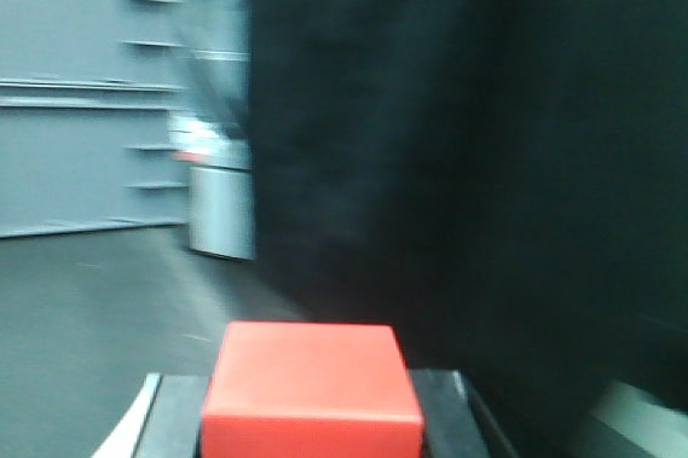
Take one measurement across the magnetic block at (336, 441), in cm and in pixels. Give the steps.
Physical size ≈ 3.1 cm
Endpoints: (202, 441), (420, 441)
Size in pixels = 420 − 202 = 218 px
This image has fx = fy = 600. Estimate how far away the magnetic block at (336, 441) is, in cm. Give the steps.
Distance from the camera = focal length × physical size ÷ size in pixels = 600 × 3.1 ÷ 218 = 8.5 cm
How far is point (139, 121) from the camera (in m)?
1.047
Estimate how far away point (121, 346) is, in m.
0.667
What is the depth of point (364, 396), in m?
0.089
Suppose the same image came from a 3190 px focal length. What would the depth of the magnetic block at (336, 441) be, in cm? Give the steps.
Distance from the camera = focal length × physical size ÷ size in pixels = 3190 × 3.1 ÷ 218 = 45.4 cm
